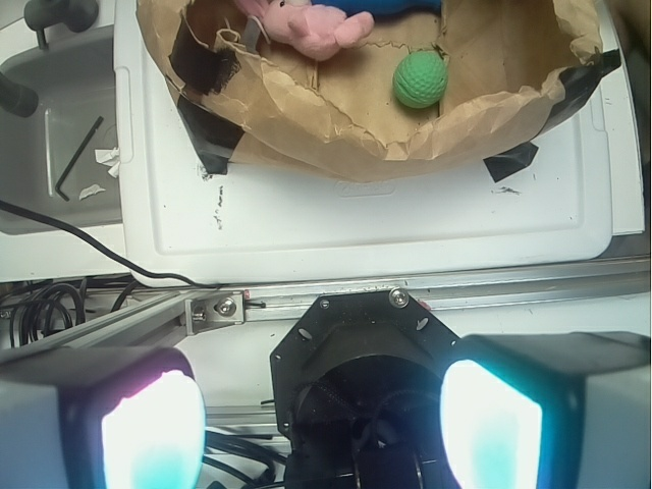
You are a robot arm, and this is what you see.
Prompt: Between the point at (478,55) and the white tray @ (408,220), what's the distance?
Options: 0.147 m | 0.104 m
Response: 0.147 m

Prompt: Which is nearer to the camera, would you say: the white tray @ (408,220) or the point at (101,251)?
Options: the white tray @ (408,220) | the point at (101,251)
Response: the white tray @ (408,220)

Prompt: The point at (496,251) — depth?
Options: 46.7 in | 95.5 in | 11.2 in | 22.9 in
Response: 11.2 in

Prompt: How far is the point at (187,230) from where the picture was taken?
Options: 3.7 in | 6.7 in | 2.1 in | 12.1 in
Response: 12.1 in

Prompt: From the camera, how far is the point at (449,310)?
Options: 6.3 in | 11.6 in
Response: 11.6 in

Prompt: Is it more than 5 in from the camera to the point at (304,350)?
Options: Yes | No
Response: Yes

